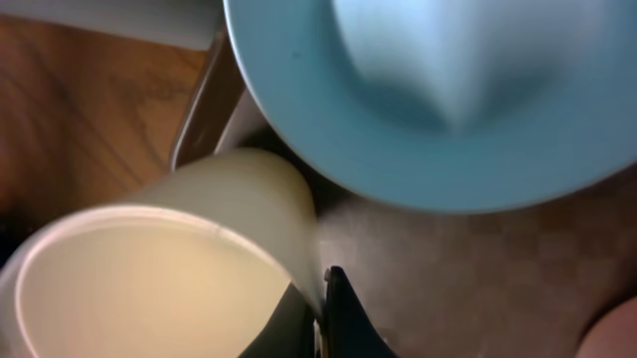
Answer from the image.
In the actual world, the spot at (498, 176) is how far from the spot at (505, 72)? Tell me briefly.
4.5 cm

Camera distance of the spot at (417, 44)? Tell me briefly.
Maybe 12.1 cm.

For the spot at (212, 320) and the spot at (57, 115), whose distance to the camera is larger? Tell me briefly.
It's the spot at (57, 115).

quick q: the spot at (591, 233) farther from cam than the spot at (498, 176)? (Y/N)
Y

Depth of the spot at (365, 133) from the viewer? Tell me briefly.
I'd say 12.1 cm.

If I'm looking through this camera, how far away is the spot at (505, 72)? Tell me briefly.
Estimated at 11.4 cm.

